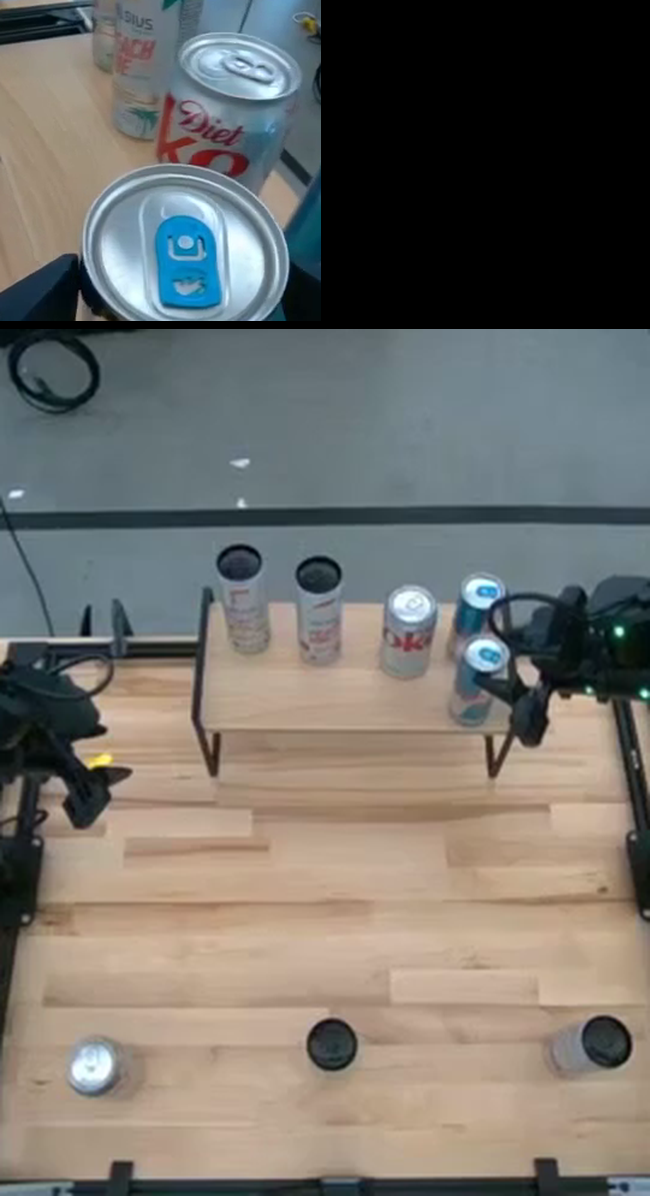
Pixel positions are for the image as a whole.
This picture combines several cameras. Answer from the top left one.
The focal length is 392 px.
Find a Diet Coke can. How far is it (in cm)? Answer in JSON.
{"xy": [227, 107], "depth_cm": 16.4}
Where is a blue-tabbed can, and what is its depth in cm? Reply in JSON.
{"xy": [184, 297], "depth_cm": 8.6}
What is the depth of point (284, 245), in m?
0.097
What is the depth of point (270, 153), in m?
0.183
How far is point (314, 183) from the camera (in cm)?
14.7
